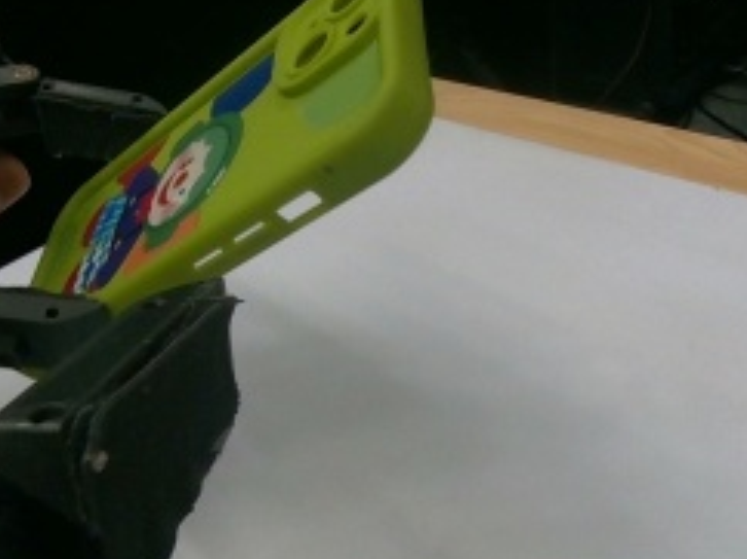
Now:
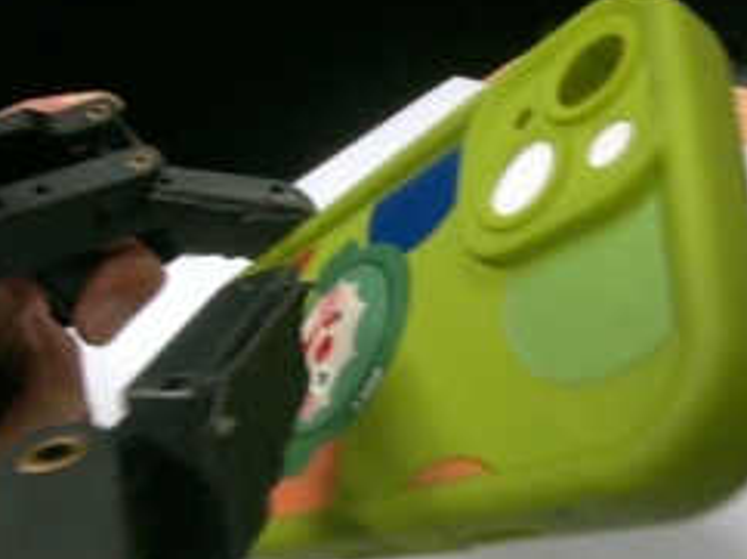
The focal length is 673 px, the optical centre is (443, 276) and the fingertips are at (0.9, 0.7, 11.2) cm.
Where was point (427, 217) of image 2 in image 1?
[254, 90]
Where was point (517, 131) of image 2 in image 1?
[309, 30]
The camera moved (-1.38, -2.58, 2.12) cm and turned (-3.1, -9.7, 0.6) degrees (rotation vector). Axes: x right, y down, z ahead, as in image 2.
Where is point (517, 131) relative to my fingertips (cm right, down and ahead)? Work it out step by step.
Same point in image 1: (309, 30)
Lens distortion: small
Without the rotation = (309, 30) rotated by (3.1, 9.7, -0.6) degrees = (420, -6)
Shift in y = -6 - 131 = -137 px
Pixels from centre = -6 - 276 = -282 px
Depth = (focal length * move down - pixels from centre * move ahead) / shift = (673 * (-2.58) - (-282) * 2.12) / (-137) = (-1736.34 - (-597.84)) / (-137) = -1138.5 / (-137) = 8.3 cm
Right of the camera = (x - centre x) * depth / focal length = (517 - 443) * 8.3 / 673 = 0.9 cm
Down from the camera = (y - centre y) * depth / focal length = (131 - 276) * 8.3 / 673 = -1.8 cm
From the fingertips = (right, down, depth) - fingertips = (0.9, -1.8, 8.3) - (0.9, 0.7, 11.2) = (0.0, -2.5, -2.9) cm
Between the fingers? no
